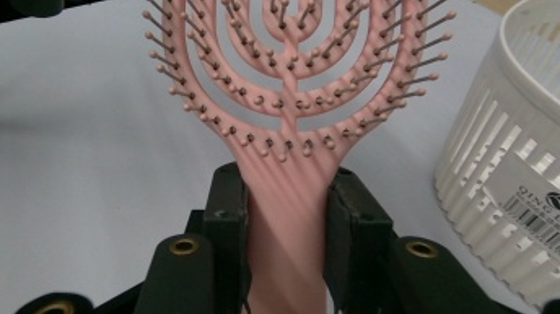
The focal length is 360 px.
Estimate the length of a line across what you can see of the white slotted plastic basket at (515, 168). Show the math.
Real span ≈ 13.9 cm
Edge pixels: (513, 7), (513, 290)
Span in pixels = 290 - 7 = 283 px
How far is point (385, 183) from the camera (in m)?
0.231
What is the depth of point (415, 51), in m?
0.078
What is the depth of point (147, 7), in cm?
39.9
